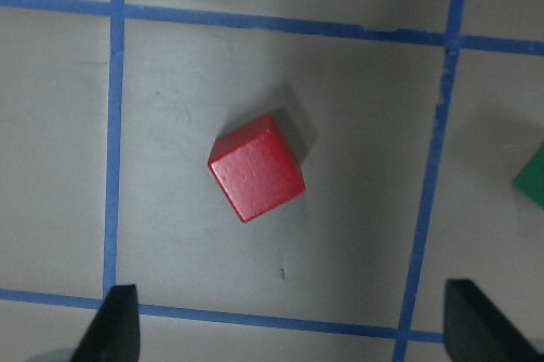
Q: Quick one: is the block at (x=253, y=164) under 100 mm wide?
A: yes
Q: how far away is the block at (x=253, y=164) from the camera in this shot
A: 322 mm
